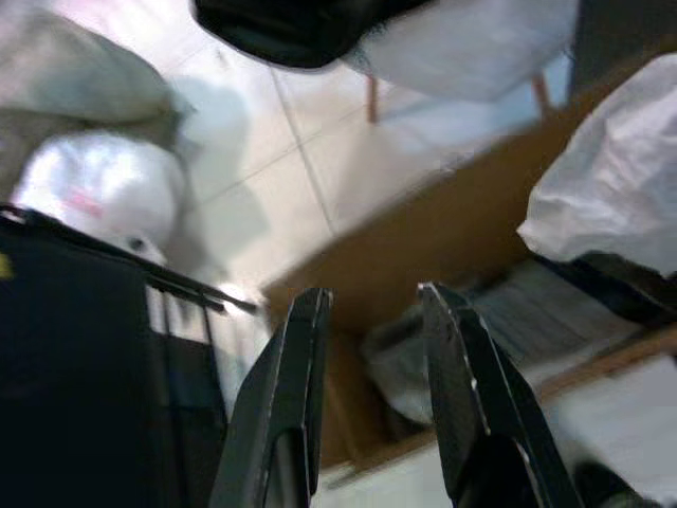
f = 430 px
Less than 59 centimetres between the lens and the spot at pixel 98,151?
No
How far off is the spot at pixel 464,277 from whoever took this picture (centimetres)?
Its depth is about 58.6 centimetres.
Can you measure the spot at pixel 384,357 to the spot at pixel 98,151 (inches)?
About 29.5 inches apart.
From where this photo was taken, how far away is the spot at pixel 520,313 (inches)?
Approximately 22.5 inches.
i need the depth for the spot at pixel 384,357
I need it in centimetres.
The depth is 61.1 centimetres.
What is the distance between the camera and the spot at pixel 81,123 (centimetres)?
Approximately 95.7 centimetres.
